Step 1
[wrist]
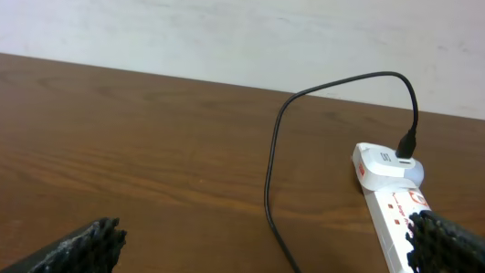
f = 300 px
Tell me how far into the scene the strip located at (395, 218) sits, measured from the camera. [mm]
295 millimetres
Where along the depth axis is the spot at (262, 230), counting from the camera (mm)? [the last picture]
302 millimetres
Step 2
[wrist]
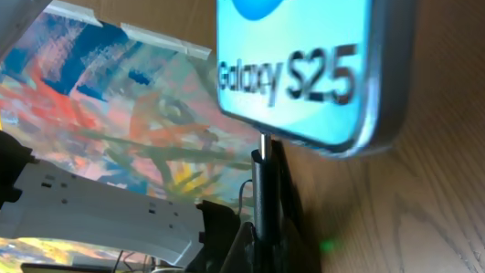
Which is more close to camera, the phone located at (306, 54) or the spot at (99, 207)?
the phone located at (306, 54)
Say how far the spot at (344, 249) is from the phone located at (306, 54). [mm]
364 millimetres
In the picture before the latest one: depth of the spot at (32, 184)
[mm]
337 millimetres
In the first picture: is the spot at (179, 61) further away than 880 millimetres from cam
nope
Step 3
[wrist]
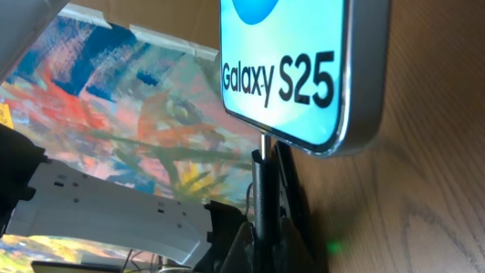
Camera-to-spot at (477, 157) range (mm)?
237 millimetres
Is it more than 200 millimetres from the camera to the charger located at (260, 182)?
nope
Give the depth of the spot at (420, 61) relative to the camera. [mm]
309 millimetres
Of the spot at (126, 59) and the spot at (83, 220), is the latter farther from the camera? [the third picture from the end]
nope
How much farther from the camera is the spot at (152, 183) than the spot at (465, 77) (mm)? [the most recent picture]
1008 millimetres
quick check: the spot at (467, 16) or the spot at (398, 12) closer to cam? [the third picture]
the spot at (467, 16)
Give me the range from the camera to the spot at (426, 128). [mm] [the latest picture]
289 millimetres
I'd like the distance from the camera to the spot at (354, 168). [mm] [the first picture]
400 millimetres
